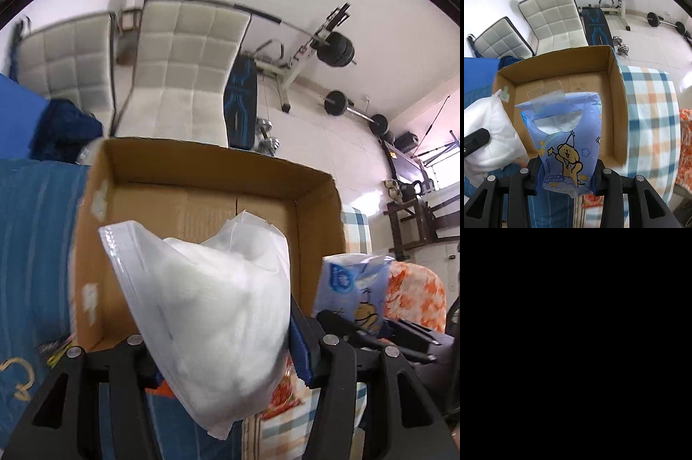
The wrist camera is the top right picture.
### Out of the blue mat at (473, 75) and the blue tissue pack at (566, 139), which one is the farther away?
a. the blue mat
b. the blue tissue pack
a

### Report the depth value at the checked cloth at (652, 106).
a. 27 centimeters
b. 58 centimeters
a

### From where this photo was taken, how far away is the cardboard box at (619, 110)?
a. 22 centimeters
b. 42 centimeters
a

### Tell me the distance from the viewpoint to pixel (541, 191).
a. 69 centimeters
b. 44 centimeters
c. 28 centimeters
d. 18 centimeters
c

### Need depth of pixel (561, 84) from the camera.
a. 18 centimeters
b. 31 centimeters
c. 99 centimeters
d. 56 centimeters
b

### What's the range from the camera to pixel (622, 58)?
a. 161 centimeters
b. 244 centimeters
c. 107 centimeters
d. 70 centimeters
c

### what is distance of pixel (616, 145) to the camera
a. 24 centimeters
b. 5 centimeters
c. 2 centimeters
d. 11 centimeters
a

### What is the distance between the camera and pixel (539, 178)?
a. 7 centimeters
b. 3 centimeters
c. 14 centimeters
a

